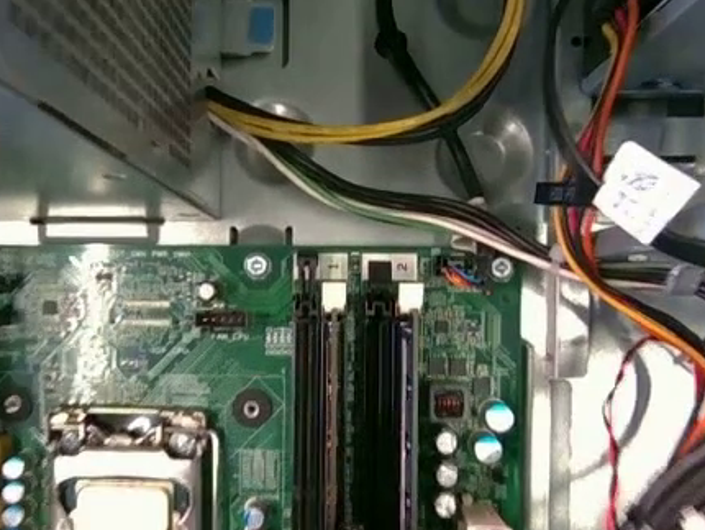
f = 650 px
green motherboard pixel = (154, 347)
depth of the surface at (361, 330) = 0.186 m
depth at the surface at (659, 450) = 0.208 m
